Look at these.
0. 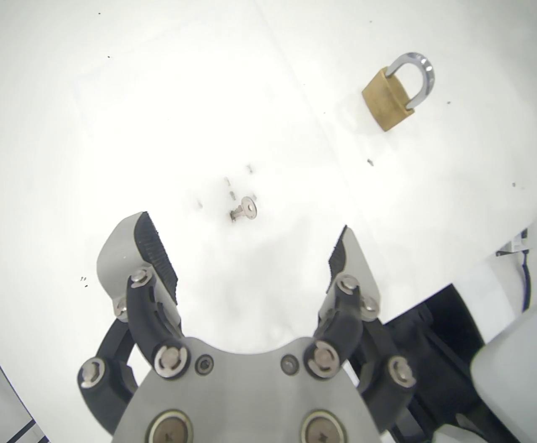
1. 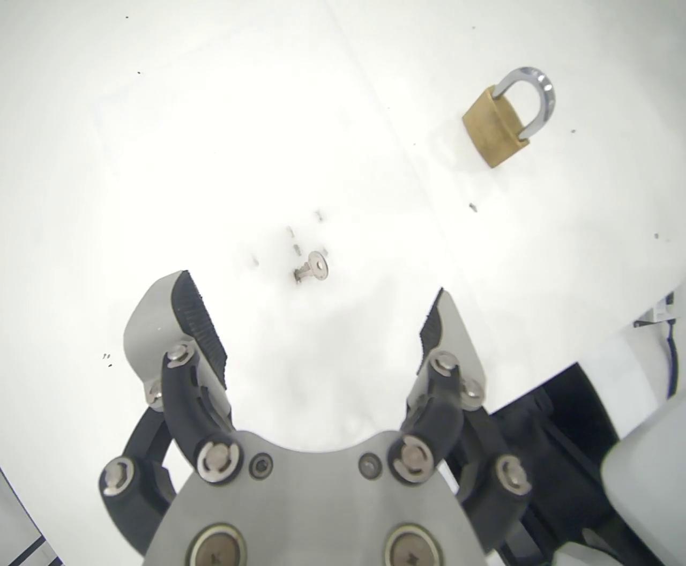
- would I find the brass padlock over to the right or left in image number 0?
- right
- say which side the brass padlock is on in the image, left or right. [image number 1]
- right
